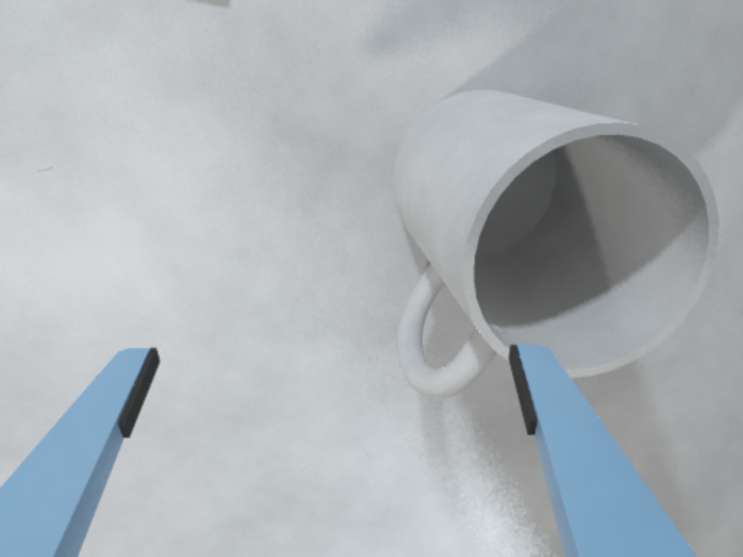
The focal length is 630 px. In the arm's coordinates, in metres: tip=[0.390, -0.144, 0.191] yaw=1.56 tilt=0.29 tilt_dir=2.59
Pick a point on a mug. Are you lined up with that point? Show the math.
Mug: at (552, 237)
Going straight down, the gripper lands at: (303, 196)
Offset right in the image ~ 0.101 m
Offset up in the image ~ -0.017 m
Image right, in the arm's axes = (cos(yaw), sin(yaw)) = (cos(1.56), sin(1.56)) = (0.011, 1.000)
Image up, in the arm's axes = (-sin(yaw), cos(yaw)) = (-1.000, 0.011)
Move = offset right * image right + offset up * image up = 0.101 * (0.011, 1.000) + (-0.017) * (-1.000, 0.011) = (0.018, 0.101) m
New position = tip + move = (0.390, -0.144) + (0.018, 0.101) = (0.408, -0.043) m
Distance to move = sqrt(0.018**2 + 0.101**2) = 0.103 m
Lined up (within 0.02 m)? 0.103 >= 0.02, so no
